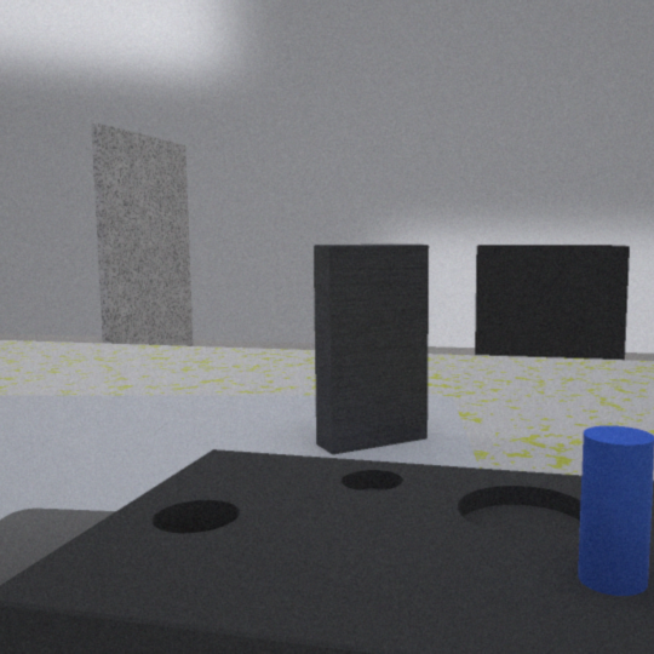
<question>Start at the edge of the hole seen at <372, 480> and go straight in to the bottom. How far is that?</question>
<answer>approx. 0.2 inches</answer>
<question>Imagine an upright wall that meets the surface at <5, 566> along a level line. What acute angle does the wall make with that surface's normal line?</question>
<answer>approx. 0°</answer>
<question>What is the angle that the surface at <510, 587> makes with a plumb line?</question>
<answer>approx. 90°</answer>
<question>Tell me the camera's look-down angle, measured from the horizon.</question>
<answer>approx. 8°</answer>
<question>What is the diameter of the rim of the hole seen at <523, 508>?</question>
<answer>approx. 1.1 inches</answer>
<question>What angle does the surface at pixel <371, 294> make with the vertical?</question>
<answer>approx. 0°</answer>
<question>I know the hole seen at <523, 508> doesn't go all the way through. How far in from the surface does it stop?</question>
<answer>approx. 0.2 inches</answer>
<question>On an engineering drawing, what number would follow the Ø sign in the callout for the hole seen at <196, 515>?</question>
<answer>approx. 0.7 inches</answer>
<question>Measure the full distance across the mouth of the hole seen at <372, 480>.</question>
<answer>approx. 0.6 inches</answer>
